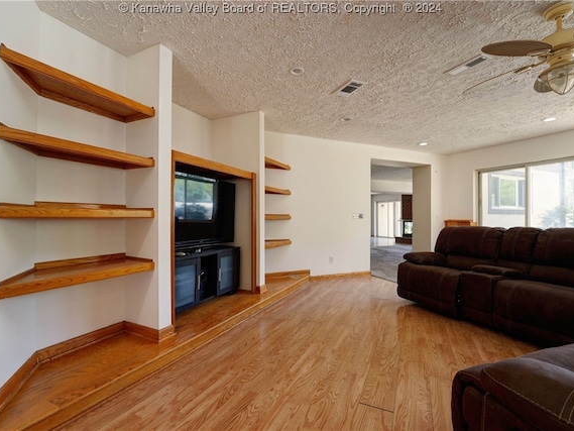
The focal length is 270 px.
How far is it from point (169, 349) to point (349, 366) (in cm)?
135

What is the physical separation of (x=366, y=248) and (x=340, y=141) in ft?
6.94

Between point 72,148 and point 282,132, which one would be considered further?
point 282,132

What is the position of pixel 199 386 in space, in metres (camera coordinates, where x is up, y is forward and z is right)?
(-1.11, 1.78, -0.57)

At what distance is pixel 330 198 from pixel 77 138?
3.86m

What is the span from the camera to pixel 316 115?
12.4ft

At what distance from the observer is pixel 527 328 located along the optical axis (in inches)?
94.0

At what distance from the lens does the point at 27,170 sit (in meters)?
1.73

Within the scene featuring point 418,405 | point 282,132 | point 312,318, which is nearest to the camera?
point 418,405

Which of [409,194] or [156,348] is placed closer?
[156,348]

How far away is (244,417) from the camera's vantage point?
150 cm

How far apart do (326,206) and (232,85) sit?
2.79m

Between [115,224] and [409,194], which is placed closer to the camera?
[115,224]

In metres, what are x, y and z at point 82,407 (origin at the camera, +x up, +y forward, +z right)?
(-1.07, 1.50, -1.14)

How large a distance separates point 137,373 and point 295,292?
2510 mm

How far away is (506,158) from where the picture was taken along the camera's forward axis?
17.7 ft

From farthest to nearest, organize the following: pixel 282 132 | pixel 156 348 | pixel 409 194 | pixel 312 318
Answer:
1. pixel 409 194
2. pixel 282 132
3. pixel 312 318
4. pixel 156 348

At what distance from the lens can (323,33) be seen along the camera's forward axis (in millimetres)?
2058

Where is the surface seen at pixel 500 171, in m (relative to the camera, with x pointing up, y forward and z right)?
(0.90, 5.68, 4.33)

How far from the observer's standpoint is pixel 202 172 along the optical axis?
10.7 ft

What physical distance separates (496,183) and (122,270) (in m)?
6.88

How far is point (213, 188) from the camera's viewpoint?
3.19m

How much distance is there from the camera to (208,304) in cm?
311
